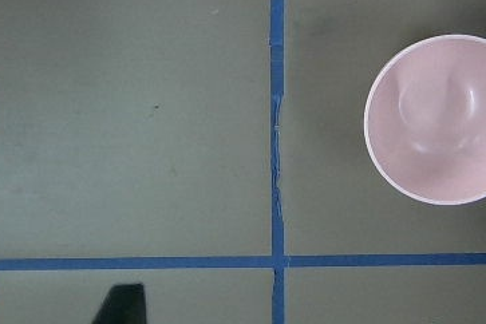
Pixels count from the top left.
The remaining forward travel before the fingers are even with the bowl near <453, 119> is 31.1 cm.
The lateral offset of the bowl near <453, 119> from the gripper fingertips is 11.2 cm to the right.
